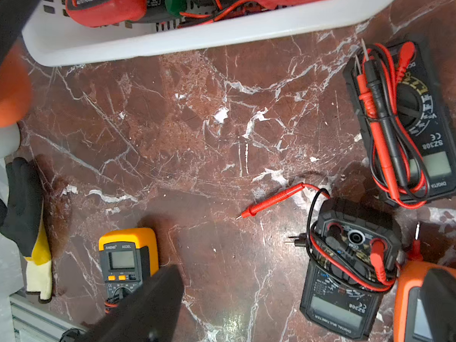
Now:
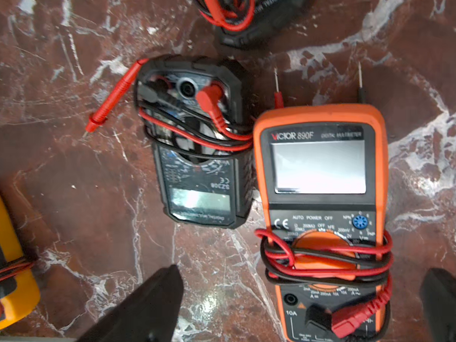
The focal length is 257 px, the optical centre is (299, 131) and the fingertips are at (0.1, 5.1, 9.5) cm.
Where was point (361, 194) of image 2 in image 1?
out of view
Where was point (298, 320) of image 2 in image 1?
out of view
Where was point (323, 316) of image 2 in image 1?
out of view
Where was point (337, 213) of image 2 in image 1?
out of view
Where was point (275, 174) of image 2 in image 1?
[414, 322]
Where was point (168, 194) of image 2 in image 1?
[310, 299]
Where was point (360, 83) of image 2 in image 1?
out of view
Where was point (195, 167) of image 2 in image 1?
[341, 288]
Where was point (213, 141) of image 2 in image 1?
[366, 281]
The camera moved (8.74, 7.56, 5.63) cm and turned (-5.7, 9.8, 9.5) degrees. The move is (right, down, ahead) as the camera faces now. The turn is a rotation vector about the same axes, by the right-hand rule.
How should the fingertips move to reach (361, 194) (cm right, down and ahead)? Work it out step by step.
Same point in image 1: out of view, so can't triangulate
Estimated depth ≈ 15.5 cm
Right of the camera ≈ 3.7 cm
Down from the camera ≈ 3.5 cm
Offset = (right, down, depth) - fingertips = (3.7, 3.5, 15.5) - (0.1, 5.1, 9.5) = (3.6, -1.6, 6.0) cm
Between the fingers? no
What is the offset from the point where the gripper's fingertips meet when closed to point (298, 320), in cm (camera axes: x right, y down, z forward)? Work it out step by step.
Same point in image 1: out of view, so can't triangulate
Estimated depth ≈ 18.8 cm
Right of the camera ≈ -0.1 cm
Down from the camera ≈ 12.9 cm
Offset = (right, down, depth) - fingertips = (-0.1, 12.9, 18.8) - (0.1, 5.1, 9.5) = (-0.2, 7.8, 9.3) cm
Between the fingers? no
